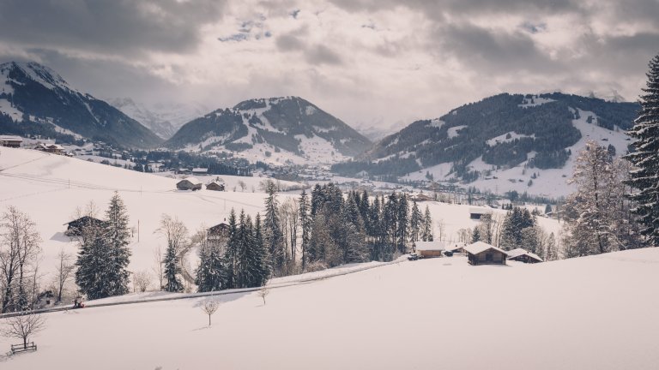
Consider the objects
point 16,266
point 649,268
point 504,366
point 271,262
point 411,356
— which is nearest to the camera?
point 504,366

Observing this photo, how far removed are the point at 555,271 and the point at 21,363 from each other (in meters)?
46.9

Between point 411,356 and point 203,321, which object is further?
point 203,321

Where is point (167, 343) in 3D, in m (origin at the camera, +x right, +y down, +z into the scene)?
(-13.24, 13.03, 28.44)

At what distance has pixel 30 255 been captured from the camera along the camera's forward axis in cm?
5522

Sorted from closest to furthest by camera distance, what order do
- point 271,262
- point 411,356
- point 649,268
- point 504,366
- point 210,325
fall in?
point 504,366 → point 411,356 → point 649,268 → point 210,325 → point 271,262

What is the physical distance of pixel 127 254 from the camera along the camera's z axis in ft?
180

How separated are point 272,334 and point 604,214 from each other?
3856 centimetres

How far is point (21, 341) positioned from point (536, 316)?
42349 mm

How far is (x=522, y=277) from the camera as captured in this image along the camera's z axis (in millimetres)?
36781

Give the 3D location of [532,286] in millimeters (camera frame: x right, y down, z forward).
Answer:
(17846, 8942, 30547)

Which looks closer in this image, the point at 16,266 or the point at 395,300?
the point at 395,300

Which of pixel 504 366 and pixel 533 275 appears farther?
pixel 533 275

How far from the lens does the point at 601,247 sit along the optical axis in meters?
40.3

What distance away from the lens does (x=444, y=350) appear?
62.9 feet

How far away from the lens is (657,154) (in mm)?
32219

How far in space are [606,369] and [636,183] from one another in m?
28.4

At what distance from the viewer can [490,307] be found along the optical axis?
26.1 metres

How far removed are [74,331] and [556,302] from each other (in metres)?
42.5

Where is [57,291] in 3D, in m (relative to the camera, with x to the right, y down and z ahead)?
(-42.22, 16.61, 54.00)

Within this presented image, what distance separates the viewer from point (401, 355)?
19578mm

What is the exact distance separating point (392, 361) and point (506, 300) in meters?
13.5

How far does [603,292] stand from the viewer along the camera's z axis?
2373cm
